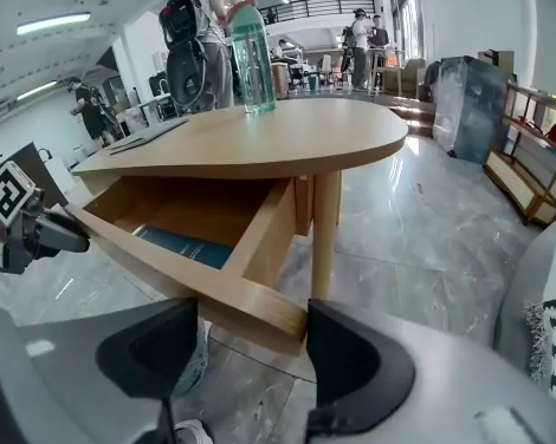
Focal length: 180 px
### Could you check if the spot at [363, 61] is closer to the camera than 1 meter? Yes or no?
no

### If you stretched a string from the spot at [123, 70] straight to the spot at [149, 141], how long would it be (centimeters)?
495.7

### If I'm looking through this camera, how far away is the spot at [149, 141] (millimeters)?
305

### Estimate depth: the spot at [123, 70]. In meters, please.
2.294

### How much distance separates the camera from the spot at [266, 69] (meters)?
0.303

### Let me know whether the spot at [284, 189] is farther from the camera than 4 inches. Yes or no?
yes

